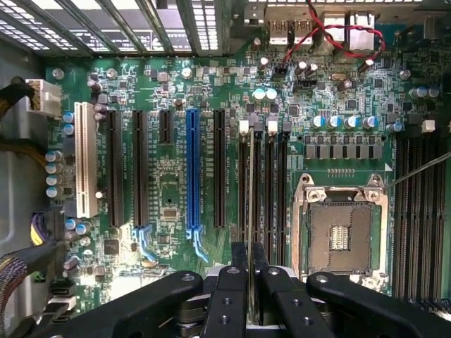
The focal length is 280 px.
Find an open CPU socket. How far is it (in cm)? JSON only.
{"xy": [342, 232], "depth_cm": 21.9}
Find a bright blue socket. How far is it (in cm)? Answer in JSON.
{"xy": [192, 173], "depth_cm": 20.8}
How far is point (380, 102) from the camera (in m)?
0.215
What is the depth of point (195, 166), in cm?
21.1
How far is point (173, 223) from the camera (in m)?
0.219
